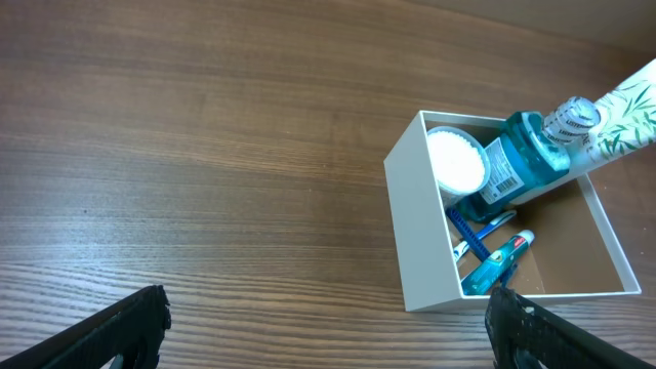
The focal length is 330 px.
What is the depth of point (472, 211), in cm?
40.6
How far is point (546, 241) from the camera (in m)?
0.39
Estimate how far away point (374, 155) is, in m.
0.43
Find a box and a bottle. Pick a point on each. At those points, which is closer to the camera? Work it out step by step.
Box: at (575, 268), depth ≈ 35.5 cm
Bottle: at (527, 153), depth ≈ 32.0 cm
Compare the depths: 32.0 < 35.5
Closer: bottle
